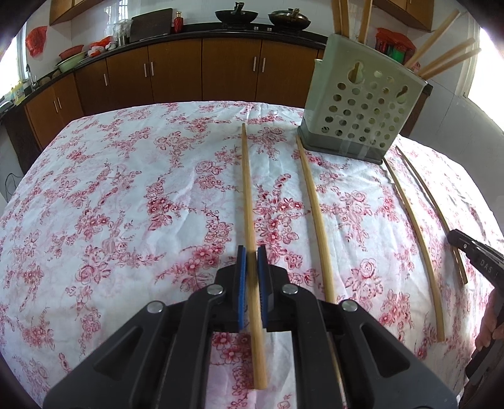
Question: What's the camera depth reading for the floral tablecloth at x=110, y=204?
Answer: 14.3 centimeters

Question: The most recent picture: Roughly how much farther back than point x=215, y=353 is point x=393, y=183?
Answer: 11.9 centimeters

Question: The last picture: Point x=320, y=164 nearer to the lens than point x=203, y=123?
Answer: yes

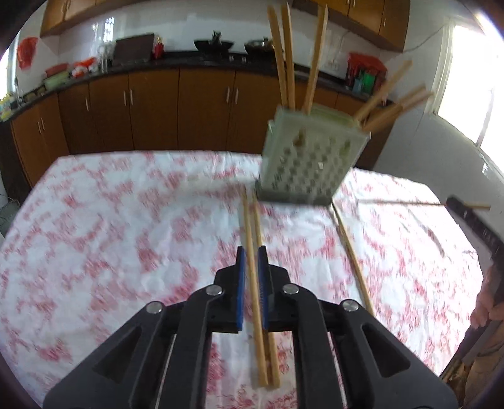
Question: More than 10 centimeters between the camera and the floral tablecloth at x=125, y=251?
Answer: yes

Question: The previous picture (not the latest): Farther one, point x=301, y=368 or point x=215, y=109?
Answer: point x=215, y=109

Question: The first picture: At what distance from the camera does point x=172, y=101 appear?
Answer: 118.5 centimeters

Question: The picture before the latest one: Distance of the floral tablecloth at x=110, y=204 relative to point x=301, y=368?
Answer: 18.3 centimeters

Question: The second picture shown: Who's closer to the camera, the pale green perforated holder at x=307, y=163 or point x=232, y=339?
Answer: point x=232, y=339

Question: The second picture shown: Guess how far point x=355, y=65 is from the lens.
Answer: 135.0 centimeters

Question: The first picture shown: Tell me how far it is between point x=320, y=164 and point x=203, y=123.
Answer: 16.0 centimeters

